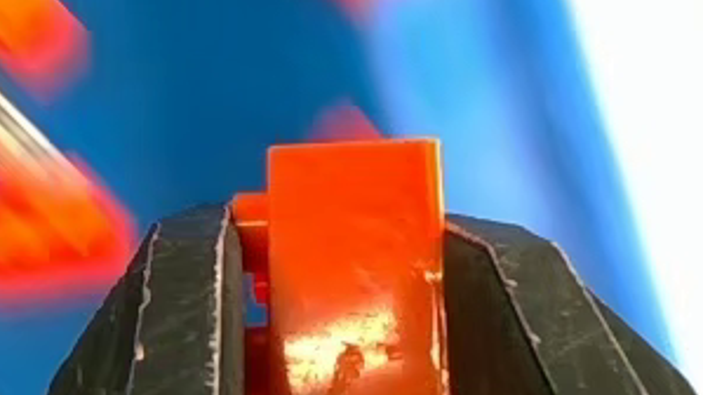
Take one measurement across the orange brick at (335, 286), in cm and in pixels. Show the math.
Actual size ≈ 1.9 cm
Opposite edges: (271, 288), (440, 283)
Apparent size = √((440 − 271)² + (288 − 283)²) = 169 px
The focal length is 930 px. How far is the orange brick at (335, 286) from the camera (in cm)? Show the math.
Depth = focal length × actual size ÷ apparent size = 930 × 1.9 ÷ 169 = 10.5 cm
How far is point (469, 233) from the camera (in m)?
0.10
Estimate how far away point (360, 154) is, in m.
0.11
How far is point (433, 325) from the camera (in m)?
0.10
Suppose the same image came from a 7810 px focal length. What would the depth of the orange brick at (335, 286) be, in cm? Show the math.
Depth = focal length × actual size ÷ apparent size = 7810 × 1.9 ÷ 169 = 87.8 cm
